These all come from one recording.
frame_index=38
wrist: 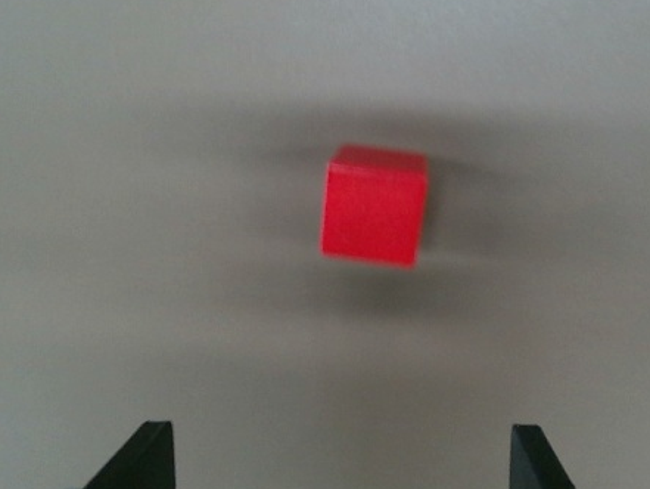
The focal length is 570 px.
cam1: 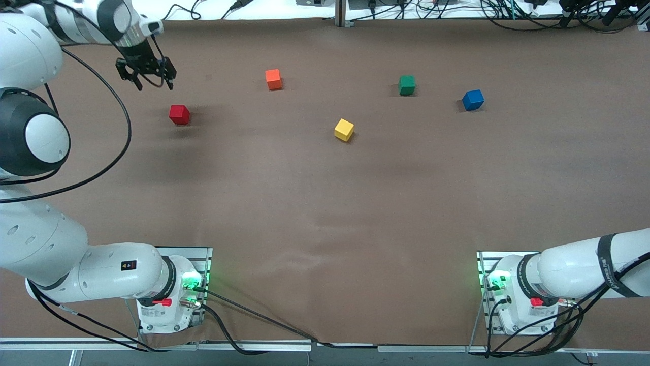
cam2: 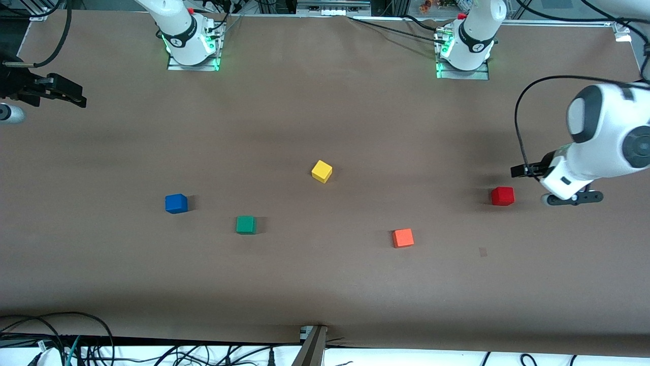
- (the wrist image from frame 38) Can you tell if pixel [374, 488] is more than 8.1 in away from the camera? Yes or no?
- yes
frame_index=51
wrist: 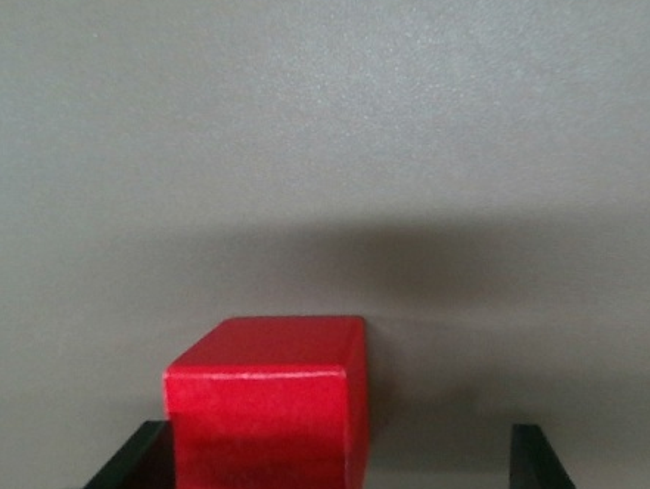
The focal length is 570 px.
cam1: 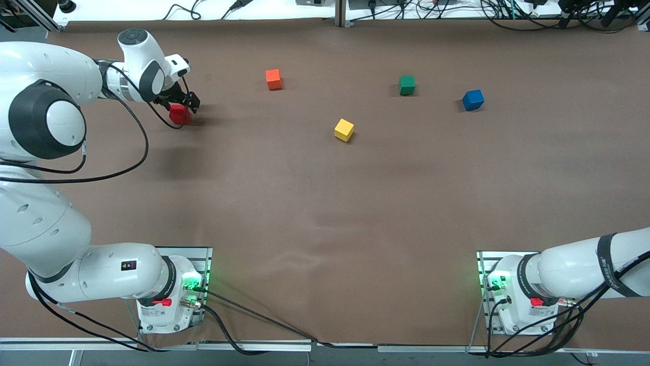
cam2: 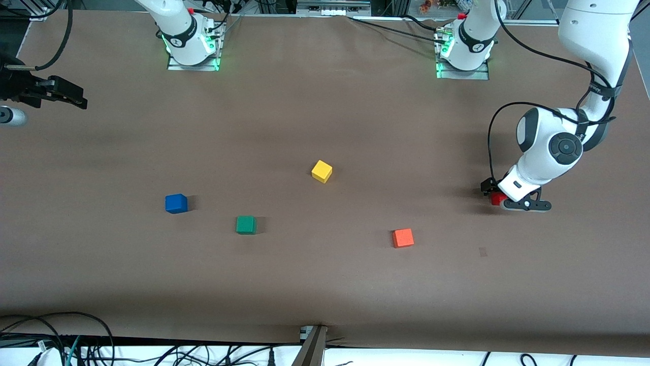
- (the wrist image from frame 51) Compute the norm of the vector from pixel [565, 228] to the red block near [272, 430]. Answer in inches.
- roughly 4.2 in
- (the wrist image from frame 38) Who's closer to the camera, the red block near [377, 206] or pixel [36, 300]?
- the red block near [377, 206]
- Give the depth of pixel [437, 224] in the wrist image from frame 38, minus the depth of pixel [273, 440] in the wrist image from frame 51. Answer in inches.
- 6.9 in
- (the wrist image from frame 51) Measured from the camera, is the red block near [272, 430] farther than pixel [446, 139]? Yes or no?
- no
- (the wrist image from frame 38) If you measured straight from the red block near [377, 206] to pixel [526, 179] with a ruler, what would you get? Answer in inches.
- roughly 3.7 in
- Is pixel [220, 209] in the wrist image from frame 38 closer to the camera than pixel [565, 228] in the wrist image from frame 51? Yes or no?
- no
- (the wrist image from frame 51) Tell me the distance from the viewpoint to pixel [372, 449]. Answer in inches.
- roughly 7.8 in
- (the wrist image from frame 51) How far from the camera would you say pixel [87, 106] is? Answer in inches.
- roughly 7.7 in
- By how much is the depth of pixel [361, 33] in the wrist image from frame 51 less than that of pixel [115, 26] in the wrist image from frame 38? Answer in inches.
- 5.4 in
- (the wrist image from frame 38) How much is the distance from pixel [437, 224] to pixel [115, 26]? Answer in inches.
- roughly 8.1 in
